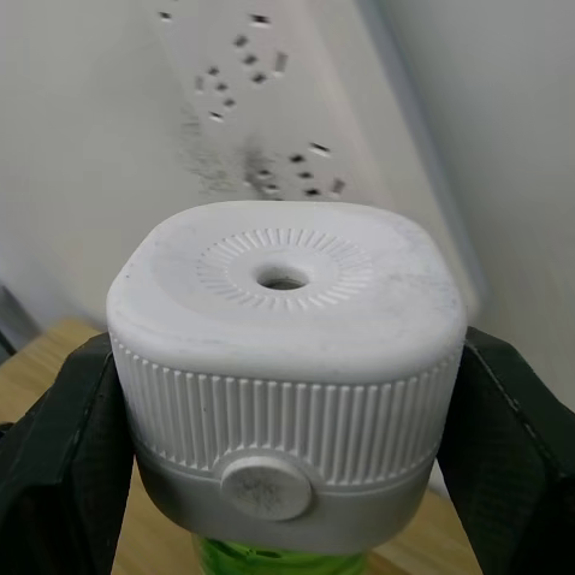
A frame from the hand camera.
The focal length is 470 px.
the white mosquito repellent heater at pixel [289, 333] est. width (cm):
5
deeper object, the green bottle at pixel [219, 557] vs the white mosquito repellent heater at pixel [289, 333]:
green bottle
